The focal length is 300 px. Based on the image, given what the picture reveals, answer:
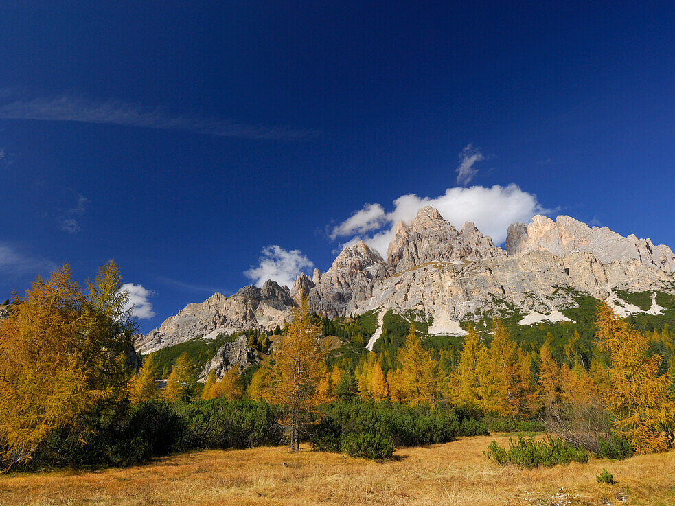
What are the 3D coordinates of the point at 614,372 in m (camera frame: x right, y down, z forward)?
(16.04, 7.00, 17.97)

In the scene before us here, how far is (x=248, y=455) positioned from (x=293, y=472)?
21.5ft

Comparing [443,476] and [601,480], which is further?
[443,476]

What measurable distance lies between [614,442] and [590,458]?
209 cm

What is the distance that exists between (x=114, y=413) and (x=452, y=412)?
26873 millimetres

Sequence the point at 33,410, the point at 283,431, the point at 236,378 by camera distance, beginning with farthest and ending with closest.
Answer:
the point at 236,378 → the point at 283,431 → the point at 33,410

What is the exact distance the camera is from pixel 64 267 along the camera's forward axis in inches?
584

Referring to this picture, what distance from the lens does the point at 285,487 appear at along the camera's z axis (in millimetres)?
9601

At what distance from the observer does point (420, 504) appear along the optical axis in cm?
777

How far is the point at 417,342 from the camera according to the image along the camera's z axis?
44692 millimetres

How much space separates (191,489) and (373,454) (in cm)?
926

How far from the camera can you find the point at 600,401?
19.3 metres

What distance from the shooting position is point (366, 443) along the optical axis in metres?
15.5

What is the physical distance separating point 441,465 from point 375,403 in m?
20.9

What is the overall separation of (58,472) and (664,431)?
29.1m

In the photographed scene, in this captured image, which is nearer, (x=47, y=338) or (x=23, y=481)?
(x=23, y=481)

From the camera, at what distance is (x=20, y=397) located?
12.1 meters

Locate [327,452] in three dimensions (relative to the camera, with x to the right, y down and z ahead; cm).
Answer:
(-63, 1208, 1801)

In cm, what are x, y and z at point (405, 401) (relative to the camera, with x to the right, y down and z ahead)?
(972, 2177, 4388)

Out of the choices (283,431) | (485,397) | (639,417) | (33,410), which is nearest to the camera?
(33,410)

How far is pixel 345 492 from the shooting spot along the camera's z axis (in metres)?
9.00

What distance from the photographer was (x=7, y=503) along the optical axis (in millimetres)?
7488

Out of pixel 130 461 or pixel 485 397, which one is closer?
pixel 130 461
